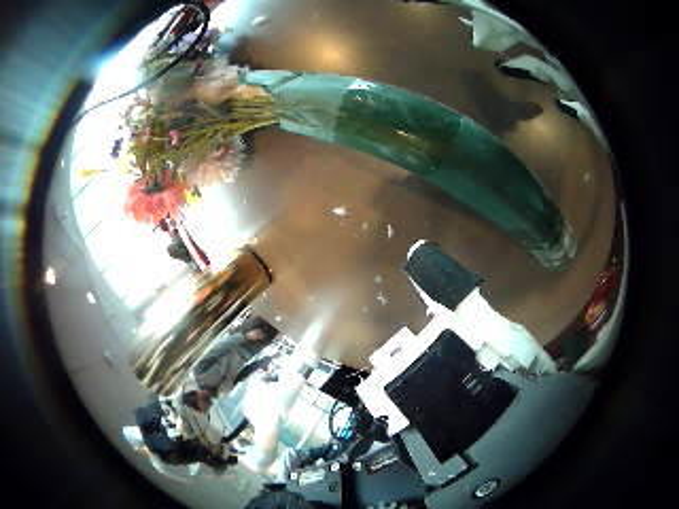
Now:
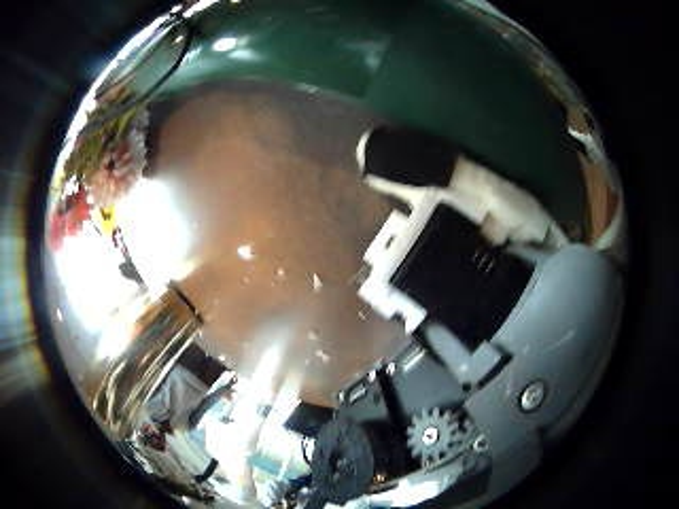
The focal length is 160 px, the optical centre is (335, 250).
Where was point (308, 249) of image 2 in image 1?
[382, 207]
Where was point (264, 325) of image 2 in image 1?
[334, 274]
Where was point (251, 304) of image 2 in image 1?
[328, 255]
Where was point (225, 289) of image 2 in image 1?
[307, 245]
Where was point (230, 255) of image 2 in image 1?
[319, 216]
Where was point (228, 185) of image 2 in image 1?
[325, 166]
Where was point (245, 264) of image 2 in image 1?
[331, 221]
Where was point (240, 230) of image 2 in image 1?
[329, 196]
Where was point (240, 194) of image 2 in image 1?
[336, 172]
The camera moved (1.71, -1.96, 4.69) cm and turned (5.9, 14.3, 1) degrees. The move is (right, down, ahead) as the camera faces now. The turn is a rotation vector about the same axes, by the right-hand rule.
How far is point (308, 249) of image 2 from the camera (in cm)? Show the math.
Match in image 1: (382, 207)
Lens distortion: small
Without the rotation = (382, 207) rotated by (-5.9, -14.3, -1) degrees = (340, 225)
Shift in x = 340 - 308 = 32 px
Pixels from centre = 340 - 335 = 5 px
Depth = (focal length × move right - pixels from centre × move ahead) / shift = (160 × 1.71 - 5 × 4.69) / 32 = (273.6 - 23.45) / 32 = 250.15 / 32 = 7.8 cm
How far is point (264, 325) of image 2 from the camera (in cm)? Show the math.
Match in image 1: (334, 274)
Lens distortion: too large to triangulate
Depth ≈ 12.3 cm
